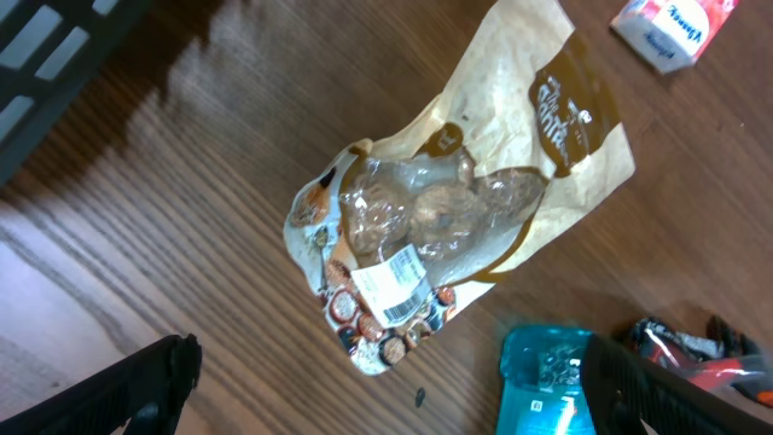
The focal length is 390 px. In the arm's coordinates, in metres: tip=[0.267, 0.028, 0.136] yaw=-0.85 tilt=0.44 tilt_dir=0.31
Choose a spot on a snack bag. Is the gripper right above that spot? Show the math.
Snack bag: pixel (436, 203)
Spot straight below the gripper: (345, 266)
Error right in the image ≈ 0.049 m
Error up in the image ≈ 0.035 m
Image right, in the arm's axes = (cos(yaw), sin(yaw)) = (cos(-0.85), sin(-0.85)) = (0.660, -0.751)
Image up, in the arm's axes = (-sin(yaw), cos(yaw)) = (0.751, 0.660)
Move = error right · image right + error up · image up = 0.049 · (0.660, -0.751) + 0.035 · (0.751, 0.660) = (0.059, -0.014) m
New position = tip + move = (0.267, 0.028) + (0.059, -0.014) = (0.326, 0.014) m
Length of the move = √(0.059² + (-0.014)²) = 0.061 m
Lined up (within 0.02 m)? 0.061 ≥ 0.02, so no
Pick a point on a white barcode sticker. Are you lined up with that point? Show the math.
White barcode sticker: pixel (393, 284)
Spot straight below the gripper: (345, 266)
Error right in the image ≈ 0.027 m
Error up in the image ≈ -0.010 m
Image right, in the arm's axes = (cos(yaw), sin(yaw)) = (cos(-0.85), sin(-0.85)) = (0.660, -0.751)
Image up, in the arm's axes = (-sin(yaw), cos(yaw)) = (0.751, 0.660)
Move = error right · image right + error up · image up = 0.027 · (0.660, -0.751) + (-0.010) · (0.751, 0.660) = (0.010, -0.027) m
New position = tip + move = (0.267, 0.028) + (0.010, -0.027) = (0.277, 0.001) m
Length of the move = √(0.010² + (-0.027)²) = 0.029 m
Lined up (within 0.02 m)? 0.029 ≥ 0.02, so no
